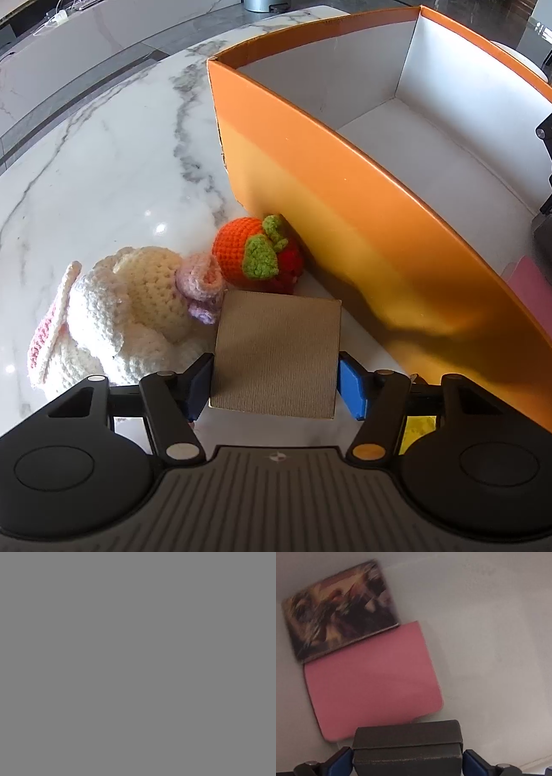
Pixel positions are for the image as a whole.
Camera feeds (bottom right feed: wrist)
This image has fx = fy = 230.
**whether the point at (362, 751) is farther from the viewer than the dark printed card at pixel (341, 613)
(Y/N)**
N

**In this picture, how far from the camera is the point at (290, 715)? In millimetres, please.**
132

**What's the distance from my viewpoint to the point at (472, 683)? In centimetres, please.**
15.9

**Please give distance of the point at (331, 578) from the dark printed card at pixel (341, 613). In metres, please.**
0.028

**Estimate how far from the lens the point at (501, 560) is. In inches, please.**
6.0

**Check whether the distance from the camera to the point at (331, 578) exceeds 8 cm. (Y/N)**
Y

